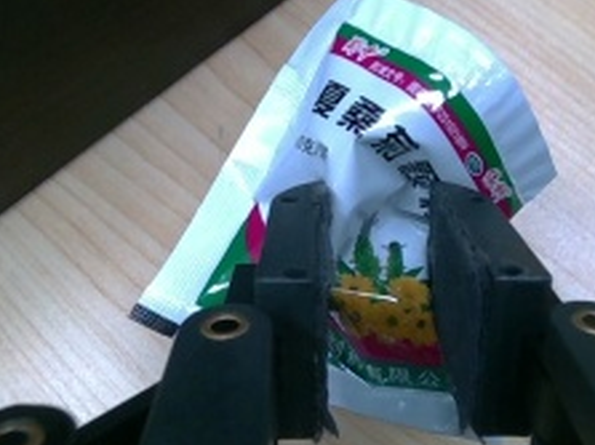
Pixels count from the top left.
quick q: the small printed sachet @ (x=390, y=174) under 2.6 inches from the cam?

No.

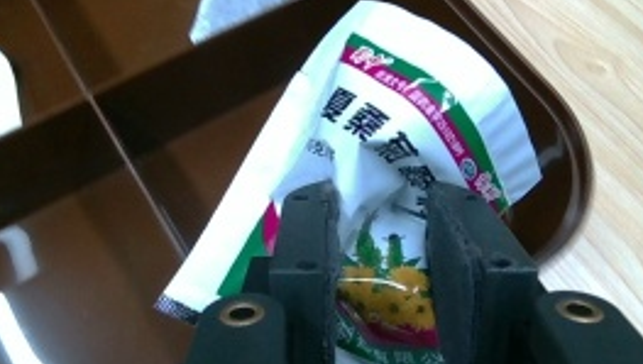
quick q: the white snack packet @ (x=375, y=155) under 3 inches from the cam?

No.

